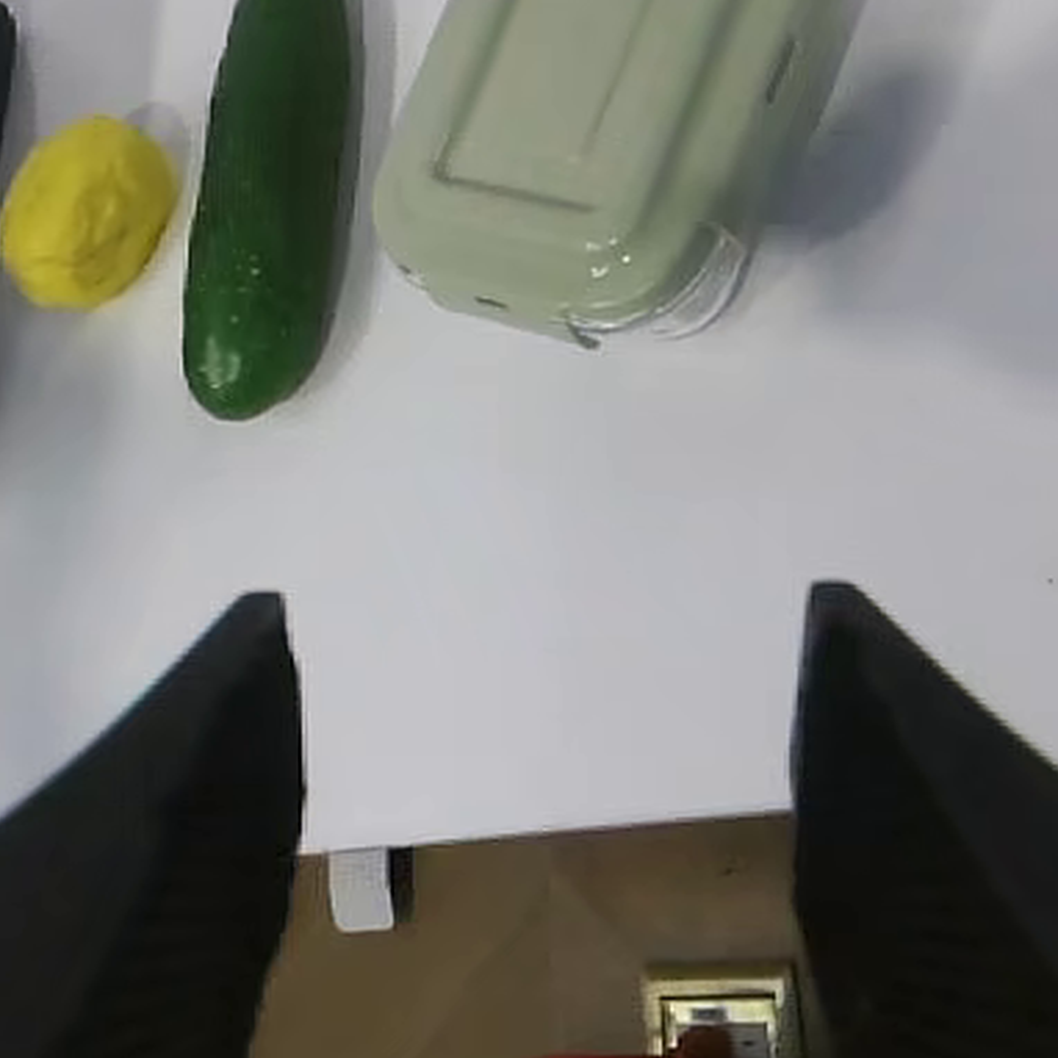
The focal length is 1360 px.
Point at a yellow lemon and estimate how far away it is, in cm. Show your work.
Pixel: (90, 198)
Endpoints: (39, 304), (128, 126)
Apparent size = √((128 − 39)² + (304 − 126)²) = 199 px
Actual size ≈ 6.5 cm
Depth = focal length × actual size / apparent size = 1360 × 6.5 / 199 = 44.4 cm
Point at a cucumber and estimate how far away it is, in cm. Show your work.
Pixel: (261, 245)
Endpoints: (203, 171), (338, 186)
Apparent size = √((338 − 203)² + (186 − 171)²) = 136 px
Actual size ≈ 4.0 cm
Depth = focal length × actual size / apparent size = 1360 × 4.0 / 136 = 40.0 cm
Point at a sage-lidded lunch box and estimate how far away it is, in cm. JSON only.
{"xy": [627, 70], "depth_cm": 31.9}
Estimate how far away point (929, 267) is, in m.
0.336
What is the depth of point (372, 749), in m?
0.366
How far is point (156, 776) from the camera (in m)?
0.086
